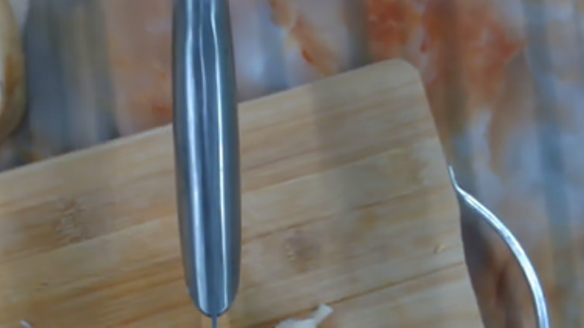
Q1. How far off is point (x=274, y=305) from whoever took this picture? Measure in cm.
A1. 30.4 centimeters

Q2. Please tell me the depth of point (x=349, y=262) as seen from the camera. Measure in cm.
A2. 30.8 centimeters

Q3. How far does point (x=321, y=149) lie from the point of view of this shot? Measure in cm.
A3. 31.0 centimeters

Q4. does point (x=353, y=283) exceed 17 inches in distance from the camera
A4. No

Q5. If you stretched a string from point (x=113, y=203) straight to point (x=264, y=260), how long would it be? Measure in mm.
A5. 71 millimeters

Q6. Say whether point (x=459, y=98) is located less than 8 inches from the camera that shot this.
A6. No

